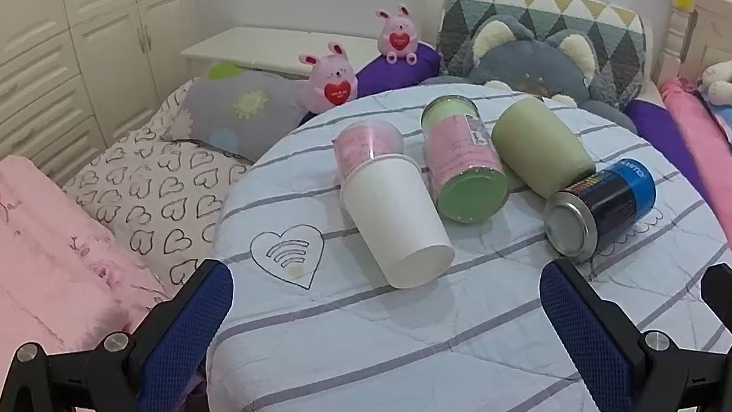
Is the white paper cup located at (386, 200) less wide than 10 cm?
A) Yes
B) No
A

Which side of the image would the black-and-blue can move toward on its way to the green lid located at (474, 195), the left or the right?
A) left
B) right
A

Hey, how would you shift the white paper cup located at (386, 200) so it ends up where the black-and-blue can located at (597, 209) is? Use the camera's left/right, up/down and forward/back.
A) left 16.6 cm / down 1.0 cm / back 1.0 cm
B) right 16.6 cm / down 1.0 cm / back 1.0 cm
B

